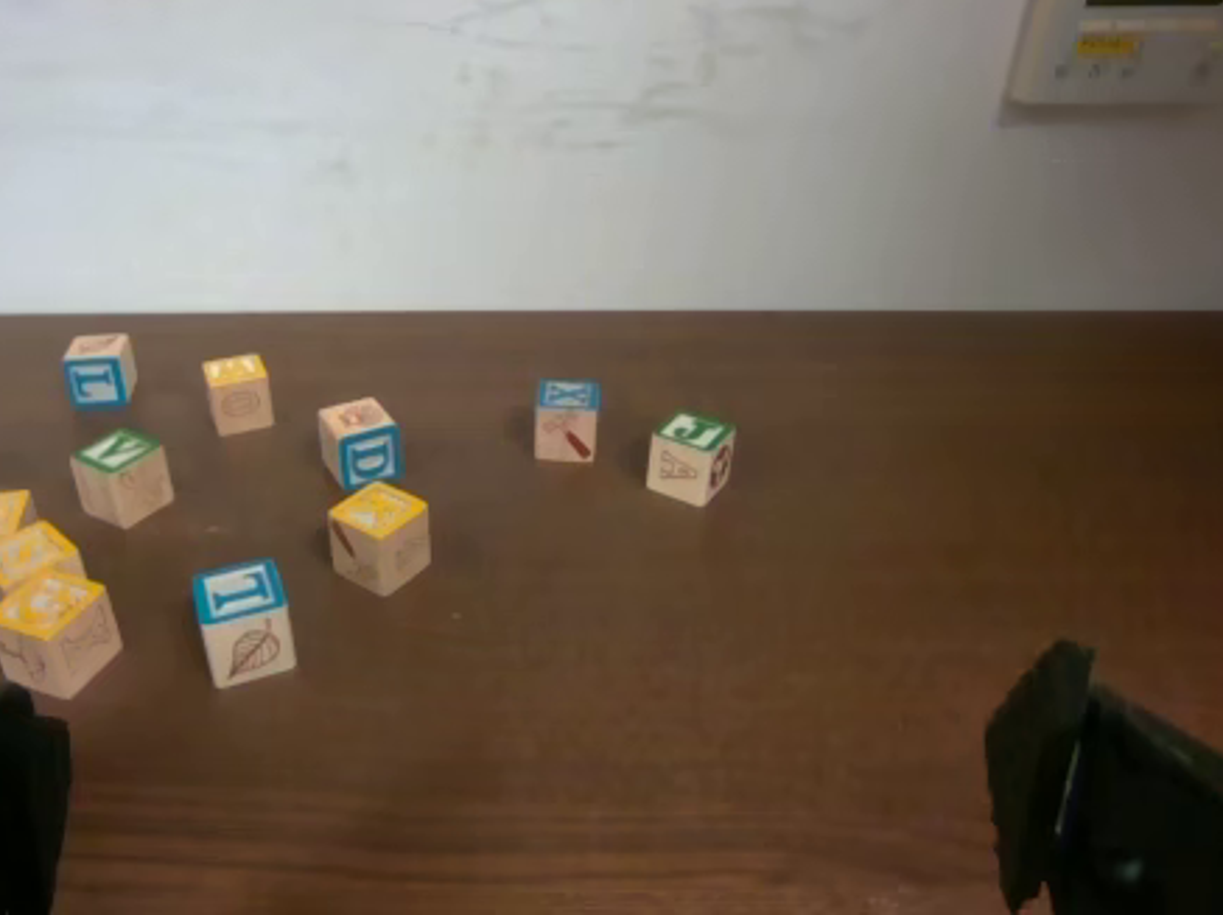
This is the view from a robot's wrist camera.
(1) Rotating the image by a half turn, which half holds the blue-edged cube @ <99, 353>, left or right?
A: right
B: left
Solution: A: right
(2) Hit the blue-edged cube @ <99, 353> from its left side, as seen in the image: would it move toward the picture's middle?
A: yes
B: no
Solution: A: yes
